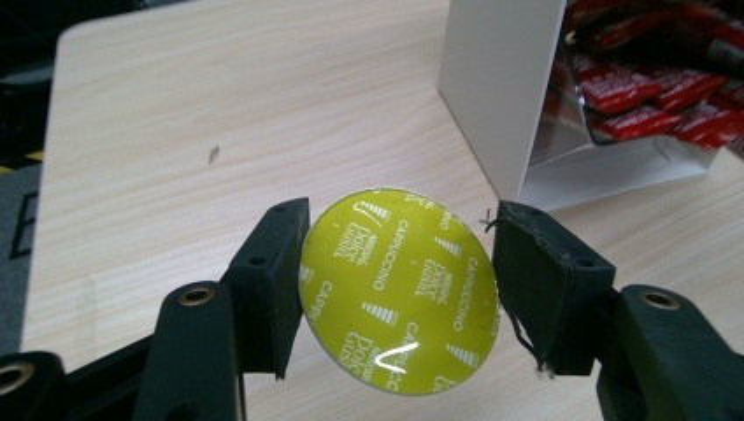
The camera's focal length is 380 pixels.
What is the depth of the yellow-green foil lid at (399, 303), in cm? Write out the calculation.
True span ≈ 4.9 cm
Endpoints: (399, 190), (399, 392)
Span in pixels = 392 - 190 = 202 px
Depth = focal length × true span / span in pixels = 380 × 4.9 / 202 = 9.2 cm
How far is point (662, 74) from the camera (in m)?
0.155
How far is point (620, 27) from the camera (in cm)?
15.6
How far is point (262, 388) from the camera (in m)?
0.178
